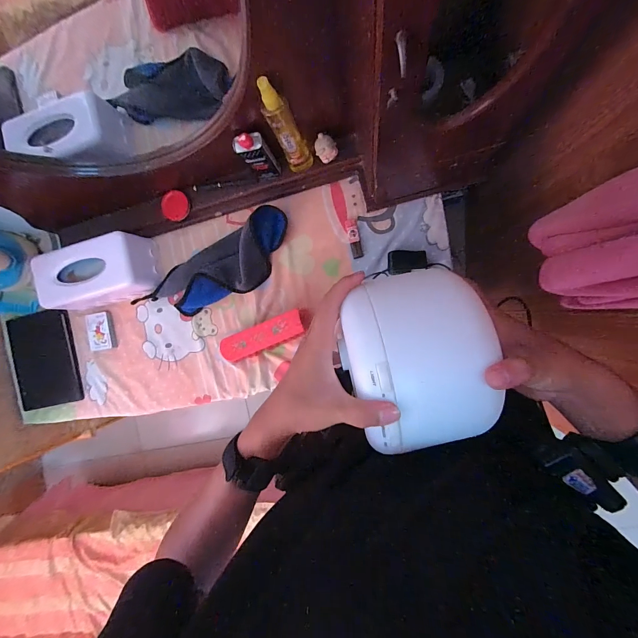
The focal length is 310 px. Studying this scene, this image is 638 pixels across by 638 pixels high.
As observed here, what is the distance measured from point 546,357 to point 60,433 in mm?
1204

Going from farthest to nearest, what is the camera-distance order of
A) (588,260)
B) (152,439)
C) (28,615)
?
(152,439) → (28,615) → (588,260)

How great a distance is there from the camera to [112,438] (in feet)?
5.841

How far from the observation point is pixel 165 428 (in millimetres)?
1981

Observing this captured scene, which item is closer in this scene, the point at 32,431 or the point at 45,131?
the point at 45,131

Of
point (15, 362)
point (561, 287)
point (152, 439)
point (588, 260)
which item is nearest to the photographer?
point (588, 260)

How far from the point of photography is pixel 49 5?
101.0 centimetres

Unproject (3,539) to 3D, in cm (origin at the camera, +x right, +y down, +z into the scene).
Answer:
(-115.9, 81.1, 114.1)

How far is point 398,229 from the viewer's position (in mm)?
637

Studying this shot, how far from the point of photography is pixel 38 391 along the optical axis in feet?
2.627

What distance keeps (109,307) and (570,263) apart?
95.2cm

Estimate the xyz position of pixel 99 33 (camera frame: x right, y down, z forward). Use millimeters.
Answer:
(-490, -637, 694)

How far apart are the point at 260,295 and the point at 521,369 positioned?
543 millimetres

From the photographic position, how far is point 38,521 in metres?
1.189

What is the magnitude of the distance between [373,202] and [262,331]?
0.347 metres

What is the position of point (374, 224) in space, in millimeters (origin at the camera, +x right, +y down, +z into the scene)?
(114, -195, 641)

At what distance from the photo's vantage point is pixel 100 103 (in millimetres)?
643

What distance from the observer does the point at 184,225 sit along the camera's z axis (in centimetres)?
70.7

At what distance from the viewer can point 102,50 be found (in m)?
0.705

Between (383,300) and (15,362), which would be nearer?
(383,300)

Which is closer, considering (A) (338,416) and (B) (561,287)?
(A) (338,416)

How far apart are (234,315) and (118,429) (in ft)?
5.235

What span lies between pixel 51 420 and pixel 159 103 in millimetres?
799
